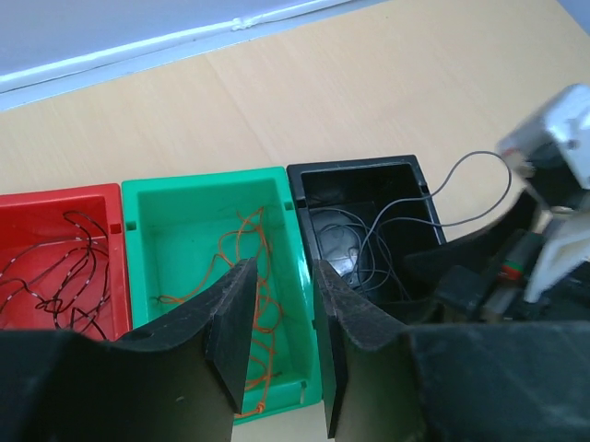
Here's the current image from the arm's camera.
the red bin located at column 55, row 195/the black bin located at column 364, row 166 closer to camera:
The red bin
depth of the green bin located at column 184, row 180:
0.26 m
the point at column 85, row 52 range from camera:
0.36 m
